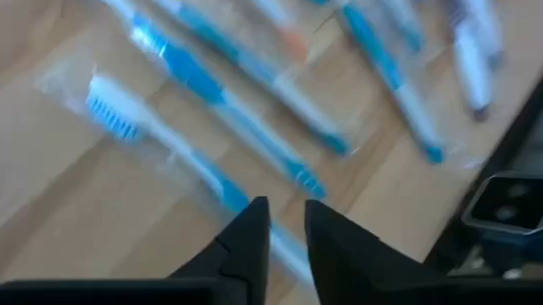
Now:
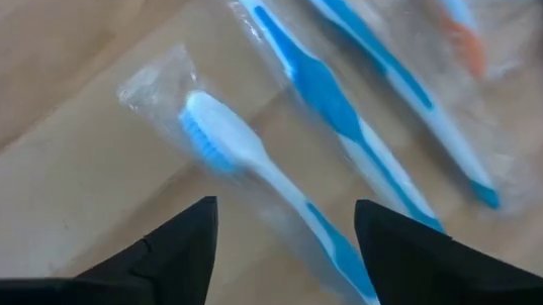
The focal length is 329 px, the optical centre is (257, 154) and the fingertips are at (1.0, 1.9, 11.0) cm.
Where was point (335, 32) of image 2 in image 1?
[197, 37]
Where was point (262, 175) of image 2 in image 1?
[157, 132]
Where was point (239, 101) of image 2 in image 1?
[133, 85]
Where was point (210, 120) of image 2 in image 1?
[110, 95]
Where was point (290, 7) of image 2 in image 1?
[163, 22]
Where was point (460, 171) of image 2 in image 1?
[312, 128]
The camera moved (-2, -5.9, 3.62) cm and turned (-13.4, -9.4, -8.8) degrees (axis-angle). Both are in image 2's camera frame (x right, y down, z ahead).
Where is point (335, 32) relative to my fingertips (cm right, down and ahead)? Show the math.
In image 1: (197, 37)
Lens distortion: small
Corrected for the turn = (197, 37) rotated by (13.4, 9.4, 8.8) degrees = (275, -62)
Parallax in y = -62 - 32 = -94 px
Pixels from centre = -62 - 154 = -216 px
Depth = (focal length × move down - pixels from centre × move ahead) / parallax = (329 × (-5.9) - (-216) × 3.62) / (-94) = (-1941.1 - (-781.92)) / (-94) = -1159.18 / (-94) = 12.3 cm
Right of the camera = (x - centre x) × depth / focal length = (335 - 257) × 12.3 / 329 = 2.9 cm
Down from the camera = (y - centre y) × depth / focal length = (32 - 154) × 12.3 / 329 = -4.6 cm
From the fingertips = (right, down, depth) - fingertips = (2.9, -4.6, 12.3) - (1.0, 1.9, 11.0) = (1.9, -6.5, 1.3) cm
Is that point where the fingertips would close? no
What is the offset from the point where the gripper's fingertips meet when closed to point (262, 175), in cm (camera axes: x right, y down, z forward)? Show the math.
In image 1: (157, 132)
Lens distortion: small
Corrected for the turn = (157, 132) rotated by (13.4, 9.4, 8.8) degrees = (221, 43)
Parallax in y = 43 - 175 = -132 px
Pixels from centre = 43 - 154 = -111 px
Depth = (focal length × move down - pixels from centre × move ahead) / parallax = (329 × (-5.9) - (-111) × 3.62) / (-132) = (-1941.1 - (-401.82)) / (-132) = -1539.28 / (-132) = 11.7 cm
Right of the camera = (x - centre x) × depth / focal length = (262 - 257) × 11.7 / 329 = 0.2 cm
Down from the camera = (y - centre y) × depth / focal length = (175 - 154) × 11.7 / 329 = 0.7 cm
From the fingertips = (right, down, depth) - fingertips = (0.2, 0.7, 11.7) - (1.0, 1.9, 11.0) = (-0.8, -1.2, 0.7) cm
Is that point where the fingertips would close? maybe
